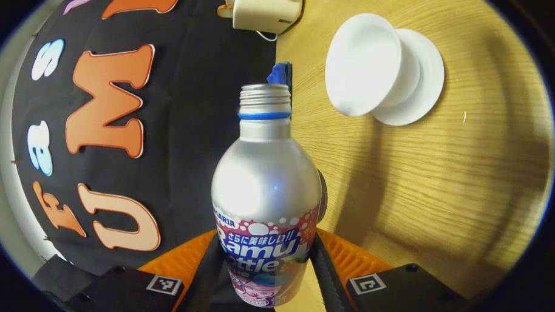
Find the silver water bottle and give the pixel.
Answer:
(265,198)

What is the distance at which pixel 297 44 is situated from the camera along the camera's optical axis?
1.131ft

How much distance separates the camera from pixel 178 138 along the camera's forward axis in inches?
17.71

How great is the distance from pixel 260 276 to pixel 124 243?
66.1 cm

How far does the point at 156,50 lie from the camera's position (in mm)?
394

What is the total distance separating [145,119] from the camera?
410 mm

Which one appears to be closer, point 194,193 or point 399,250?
point 399,250

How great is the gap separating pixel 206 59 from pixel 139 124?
0.900ft

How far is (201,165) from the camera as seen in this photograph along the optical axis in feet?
1.58

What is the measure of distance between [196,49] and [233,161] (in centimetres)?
53.4

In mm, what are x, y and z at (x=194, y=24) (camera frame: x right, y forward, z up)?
(-247, 429, 465)

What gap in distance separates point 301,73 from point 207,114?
0.27 m

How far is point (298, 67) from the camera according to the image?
34.6 centimetres

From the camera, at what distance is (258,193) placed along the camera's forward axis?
0.280 feet

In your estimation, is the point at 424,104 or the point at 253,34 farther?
the point at 253,34

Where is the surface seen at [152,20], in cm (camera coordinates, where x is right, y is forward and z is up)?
(-39.4, 37.5, 49.9)

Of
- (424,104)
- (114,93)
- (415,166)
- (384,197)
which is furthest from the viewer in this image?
(114,93)

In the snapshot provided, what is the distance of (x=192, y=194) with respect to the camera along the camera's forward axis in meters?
0.48
